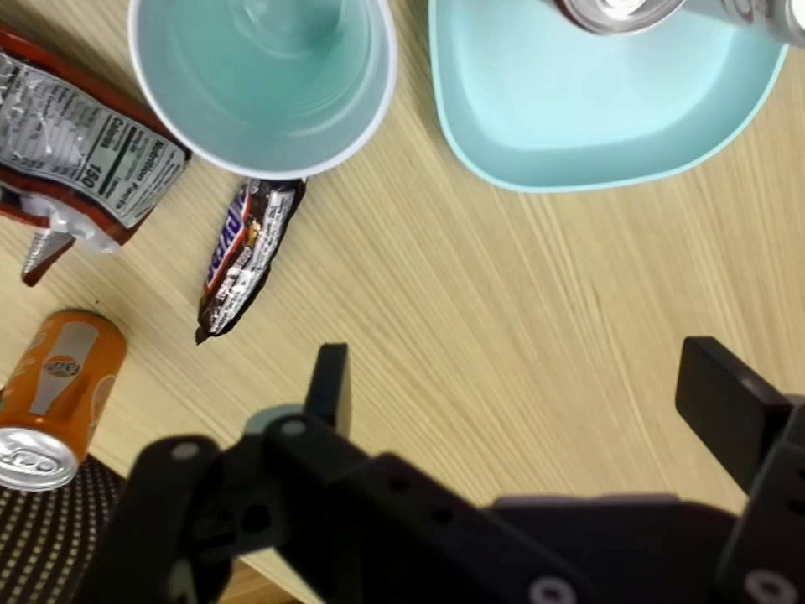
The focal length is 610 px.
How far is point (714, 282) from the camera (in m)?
0.45
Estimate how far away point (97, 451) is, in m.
0.49
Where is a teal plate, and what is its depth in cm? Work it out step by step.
Position in the image: (582, 111)
Endpoints: (436, 96), (767, 96)
Span in pixels = 767 − 436 = 331 px
Real span ≈ 18.1 cm
Depth = focal length × real span / span in pixels = 610 × 18.1 / 331 = 33.4 cm
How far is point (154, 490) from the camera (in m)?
0.10
